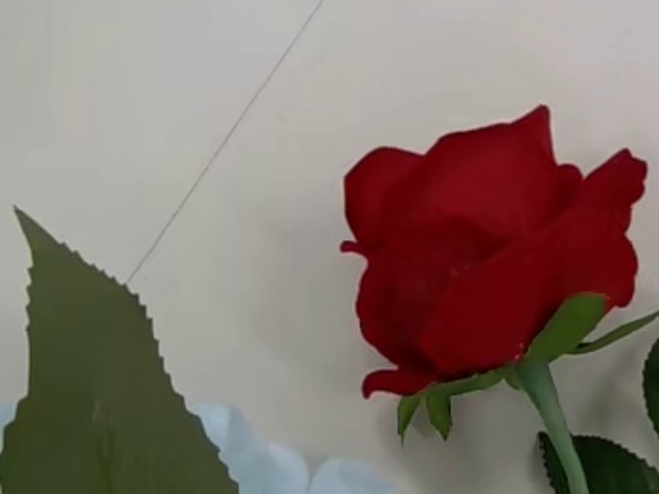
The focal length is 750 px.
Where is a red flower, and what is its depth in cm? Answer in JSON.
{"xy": [466, 252], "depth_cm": 17.4}
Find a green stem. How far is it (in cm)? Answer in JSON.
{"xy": [538, 383], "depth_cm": 18.9}
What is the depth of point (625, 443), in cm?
22.3
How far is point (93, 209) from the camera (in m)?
0.269
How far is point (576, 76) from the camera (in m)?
0.247
